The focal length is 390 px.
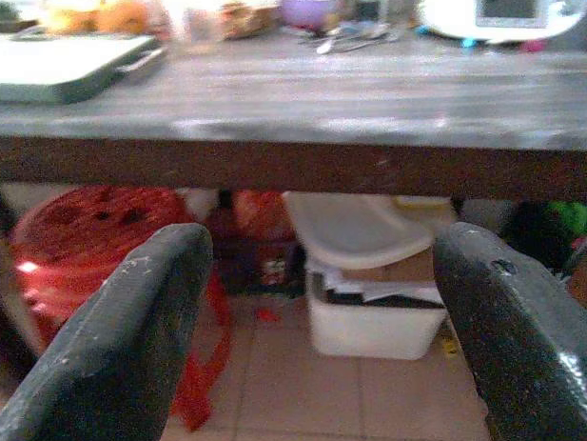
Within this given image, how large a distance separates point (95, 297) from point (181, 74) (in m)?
0.499

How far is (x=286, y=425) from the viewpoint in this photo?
0.849 meters

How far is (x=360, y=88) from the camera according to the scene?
45.6 centimetres

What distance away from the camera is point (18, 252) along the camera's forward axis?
0.624 m

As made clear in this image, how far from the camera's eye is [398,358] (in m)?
0.964

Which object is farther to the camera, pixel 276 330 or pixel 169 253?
pixel 276 330

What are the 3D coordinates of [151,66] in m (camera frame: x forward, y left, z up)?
(0.538, 0.196, 0.214)

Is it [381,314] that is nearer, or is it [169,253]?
[169,253]

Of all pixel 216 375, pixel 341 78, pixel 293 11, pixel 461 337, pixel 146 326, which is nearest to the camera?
pixel 146 326

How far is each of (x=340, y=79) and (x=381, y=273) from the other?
1.580ft

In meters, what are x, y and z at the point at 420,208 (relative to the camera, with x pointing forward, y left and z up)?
(0.976, -0.324, 0.031)

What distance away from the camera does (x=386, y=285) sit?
822mm

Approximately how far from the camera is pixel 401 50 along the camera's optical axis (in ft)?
2.087

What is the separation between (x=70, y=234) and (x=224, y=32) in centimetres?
42.2

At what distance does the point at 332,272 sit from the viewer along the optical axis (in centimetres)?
84.6

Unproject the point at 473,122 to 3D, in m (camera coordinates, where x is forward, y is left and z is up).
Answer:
(0.372, -0.175, 0.096)

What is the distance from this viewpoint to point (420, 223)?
3.012 ft

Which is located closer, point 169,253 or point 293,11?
point 169,253

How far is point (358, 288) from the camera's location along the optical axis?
82.4 centimetres

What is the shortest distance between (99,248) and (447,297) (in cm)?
63.8

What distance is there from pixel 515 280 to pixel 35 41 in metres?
0.718

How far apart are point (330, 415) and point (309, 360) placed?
142 millimetres

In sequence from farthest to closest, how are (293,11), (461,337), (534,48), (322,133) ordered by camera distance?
1. (293,11)
2. (534,48)
3. (322,133)
4. (461,337)
